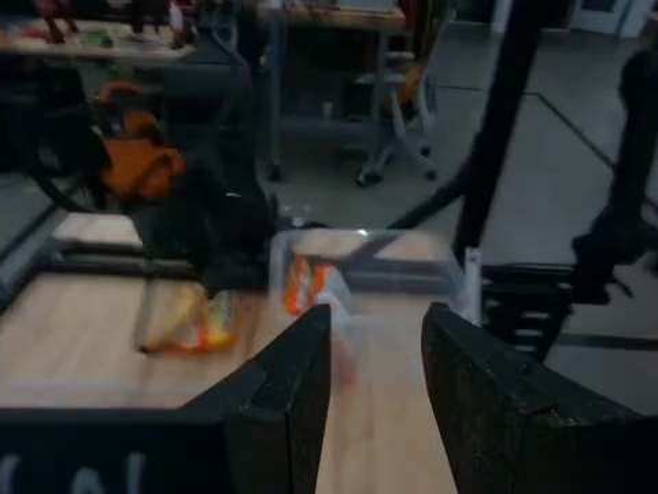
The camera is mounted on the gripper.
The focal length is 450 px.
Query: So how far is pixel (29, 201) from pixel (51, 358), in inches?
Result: Around 99.0 in, point to point.
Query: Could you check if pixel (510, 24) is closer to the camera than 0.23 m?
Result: No.
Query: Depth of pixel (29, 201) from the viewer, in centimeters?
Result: 269.6 cm.
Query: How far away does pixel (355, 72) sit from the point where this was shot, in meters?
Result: I'd say 2.892 m.
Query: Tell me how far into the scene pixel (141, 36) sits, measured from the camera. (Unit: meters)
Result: 2.946 m or so.
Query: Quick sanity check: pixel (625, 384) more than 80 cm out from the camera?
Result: Yes.
